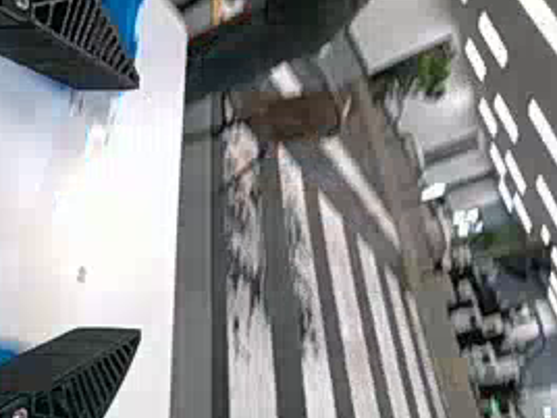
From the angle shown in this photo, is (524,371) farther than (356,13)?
Yes

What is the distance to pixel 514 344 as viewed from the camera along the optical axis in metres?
7.087

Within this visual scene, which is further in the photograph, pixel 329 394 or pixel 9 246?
pixel 329 394

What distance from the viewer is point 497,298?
7247mm

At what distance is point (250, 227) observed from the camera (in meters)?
2.631

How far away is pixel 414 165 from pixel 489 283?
2.342m

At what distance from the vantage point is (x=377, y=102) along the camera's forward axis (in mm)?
8004

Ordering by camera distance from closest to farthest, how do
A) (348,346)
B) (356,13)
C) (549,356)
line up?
1. (356,13)
2. (348,346)
3. (549,356)

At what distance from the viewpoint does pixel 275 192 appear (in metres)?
3.187

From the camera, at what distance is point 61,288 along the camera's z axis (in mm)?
448

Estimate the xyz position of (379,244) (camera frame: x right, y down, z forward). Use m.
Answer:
(1.270, 0.443, 5.623)

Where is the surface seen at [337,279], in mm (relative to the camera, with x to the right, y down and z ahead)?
(491, 580, 3701)

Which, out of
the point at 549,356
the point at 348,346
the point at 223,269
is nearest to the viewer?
the point at 223,269

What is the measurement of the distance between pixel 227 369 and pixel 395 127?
6719mm

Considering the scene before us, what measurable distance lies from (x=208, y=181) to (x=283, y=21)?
39.96 inches

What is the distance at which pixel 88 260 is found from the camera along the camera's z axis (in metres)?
0.489

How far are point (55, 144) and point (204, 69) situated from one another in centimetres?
137.3

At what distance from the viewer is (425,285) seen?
673.3 cm

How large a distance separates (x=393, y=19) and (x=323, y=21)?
675.0 cm

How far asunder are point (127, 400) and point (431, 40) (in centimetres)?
844.0

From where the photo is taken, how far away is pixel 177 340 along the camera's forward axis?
5.701 ft

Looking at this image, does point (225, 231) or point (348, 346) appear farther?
point (348, 346)

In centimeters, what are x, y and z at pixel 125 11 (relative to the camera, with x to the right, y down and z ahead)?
(-20.4, -26.6, 61.1)
